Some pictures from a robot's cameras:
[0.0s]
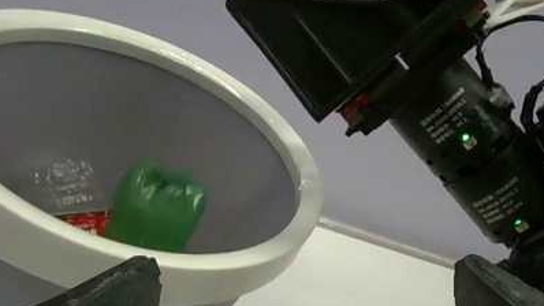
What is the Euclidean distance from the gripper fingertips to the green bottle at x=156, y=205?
22.0 centimeters.
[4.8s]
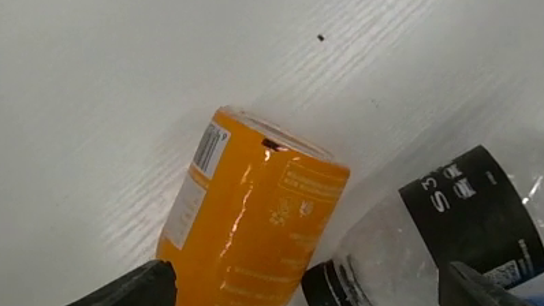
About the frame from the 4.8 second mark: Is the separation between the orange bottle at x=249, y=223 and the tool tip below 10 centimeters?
Yes.
